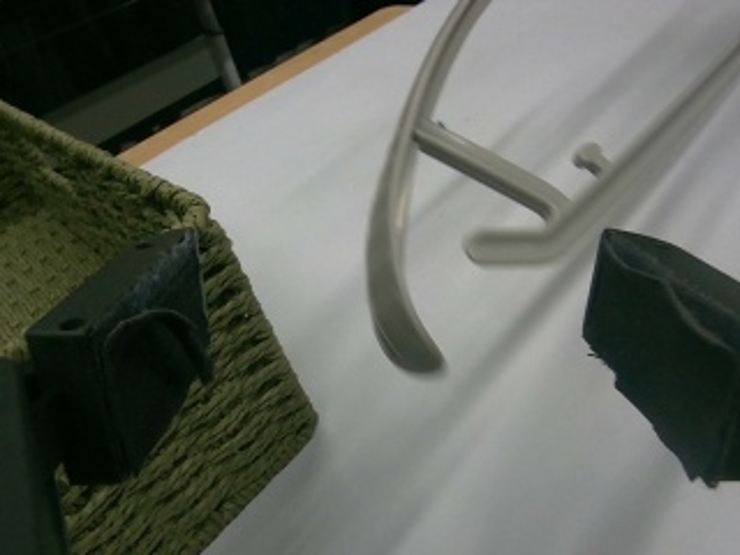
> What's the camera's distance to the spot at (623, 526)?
16.7 cm
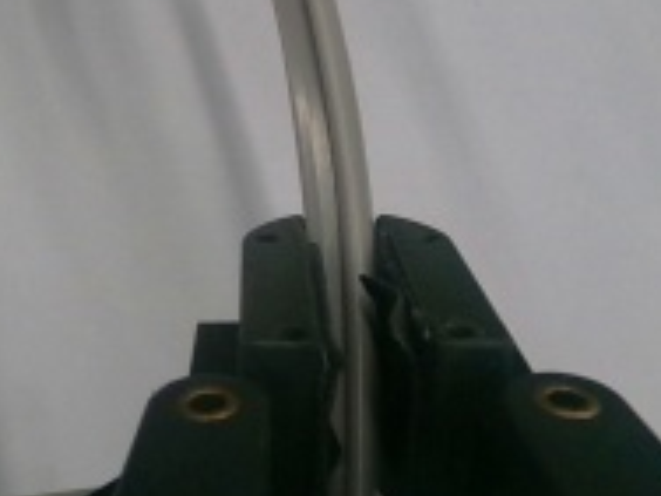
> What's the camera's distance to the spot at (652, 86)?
34.3 cm
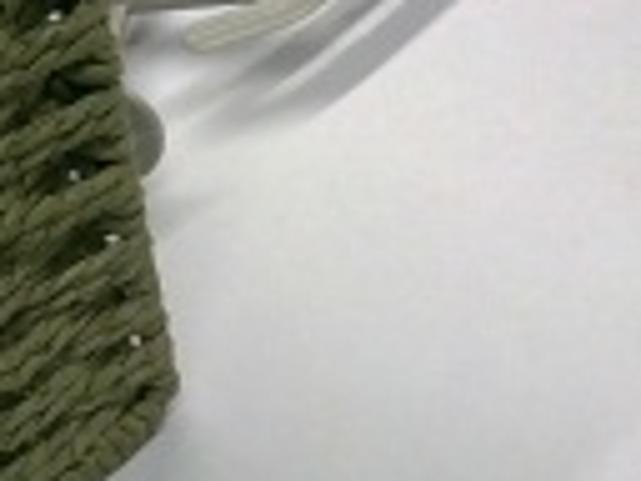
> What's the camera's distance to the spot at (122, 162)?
14.8 cm
